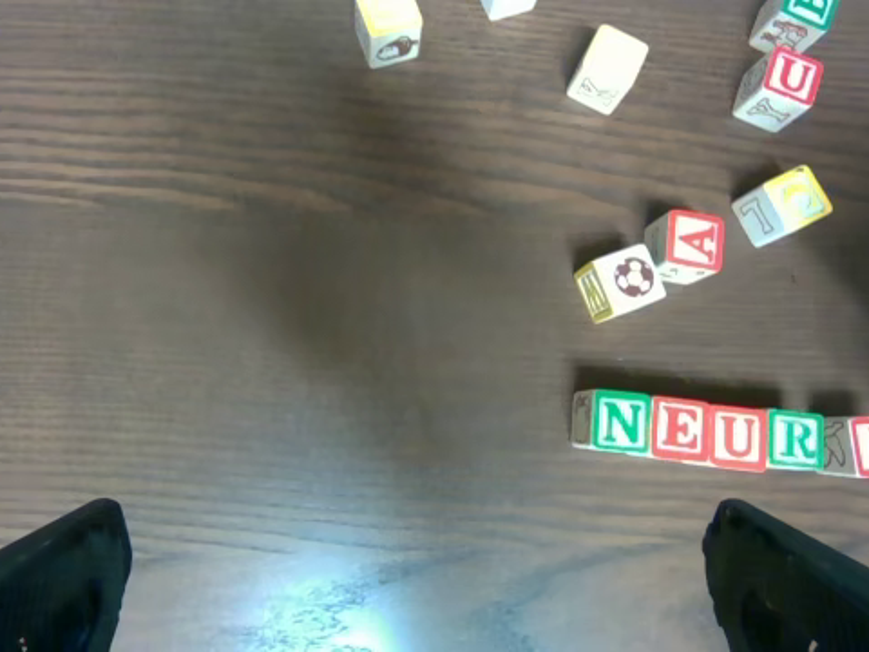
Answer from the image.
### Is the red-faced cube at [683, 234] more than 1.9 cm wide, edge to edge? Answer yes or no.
Yes

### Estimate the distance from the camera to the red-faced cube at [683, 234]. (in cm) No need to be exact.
I'd say 31 cm.

